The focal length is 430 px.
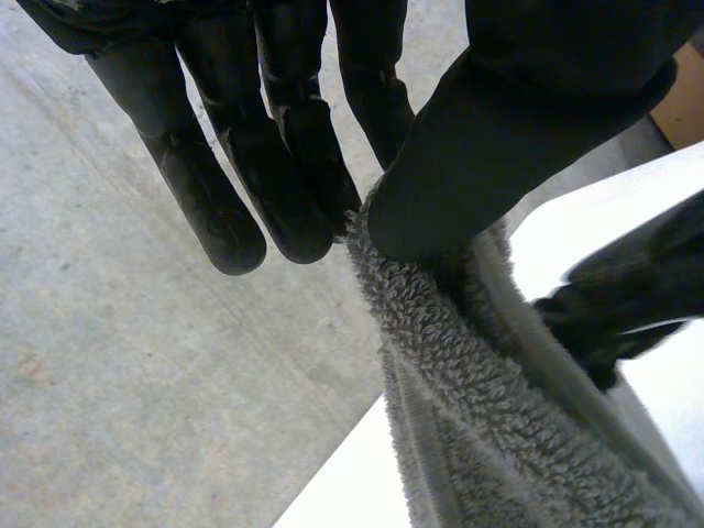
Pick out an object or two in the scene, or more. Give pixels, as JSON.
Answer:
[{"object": "towel", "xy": [485, 429]}]

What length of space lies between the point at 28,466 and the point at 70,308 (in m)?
0.208

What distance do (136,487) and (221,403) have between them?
15.5 centimetres

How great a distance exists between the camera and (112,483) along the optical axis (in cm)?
58.8

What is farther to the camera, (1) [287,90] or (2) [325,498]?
(2) [325,498]

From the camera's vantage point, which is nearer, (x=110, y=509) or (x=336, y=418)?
(x=110, y=509)

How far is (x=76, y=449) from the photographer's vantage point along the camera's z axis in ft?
1.898

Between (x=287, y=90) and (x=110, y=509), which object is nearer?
(x=287, y=90)

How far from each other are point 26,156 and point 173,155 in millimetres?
645

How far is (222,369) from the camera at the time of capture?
0.670 meters

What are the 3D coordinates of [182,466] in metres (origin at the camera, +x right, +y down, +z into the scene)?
(-0.249, 0.291, 0.625)

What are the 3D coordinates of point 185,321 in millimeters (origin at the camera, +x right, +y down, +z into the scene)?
(-257, 83, 660)

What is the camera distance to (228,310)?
27.10 inches

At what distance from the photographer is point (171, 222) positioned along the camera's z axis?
675mm

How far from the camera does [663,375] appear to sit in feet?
1.215

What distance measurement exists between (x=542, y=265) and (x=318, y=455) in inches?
19.04

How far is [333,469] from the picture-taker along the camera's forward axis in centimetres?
66.6

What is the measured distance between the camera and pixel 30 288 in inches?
23.10
